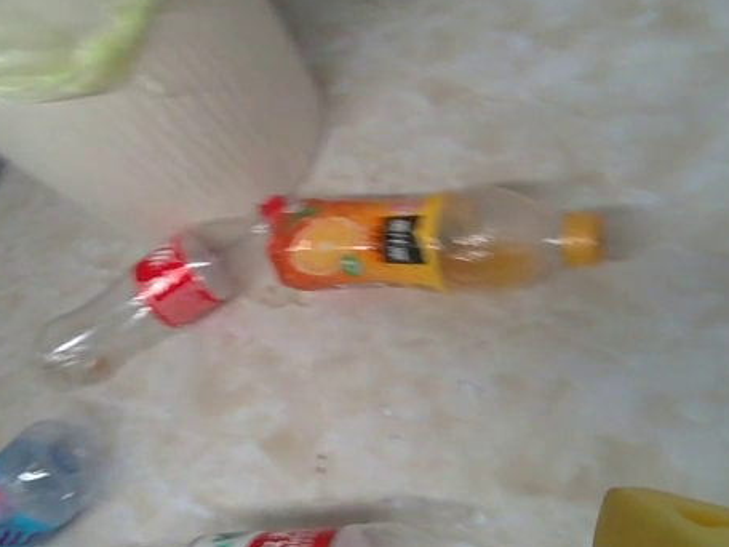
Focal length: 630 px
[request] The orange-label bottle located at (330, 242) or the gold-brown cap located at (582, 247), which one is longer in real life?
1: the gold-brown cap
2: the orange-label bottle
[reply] 2: the orange-label bottle
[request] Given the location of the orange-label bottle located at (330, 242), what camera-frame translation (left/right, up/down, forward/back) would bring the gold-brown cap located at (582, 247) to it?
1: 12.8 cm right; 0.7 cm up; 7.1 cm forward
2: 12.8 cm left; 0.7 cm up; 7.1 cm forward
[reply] 2: 12.8 cm left; 0.7 cm up; 7.1 cm forward
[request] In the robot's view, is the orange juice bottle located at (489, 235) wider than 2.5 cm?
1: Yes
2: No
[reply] 1: Yes
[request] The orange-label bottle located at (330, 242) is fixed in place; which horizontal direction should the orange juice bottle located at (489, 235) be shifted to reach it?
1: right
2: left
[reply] 2: left
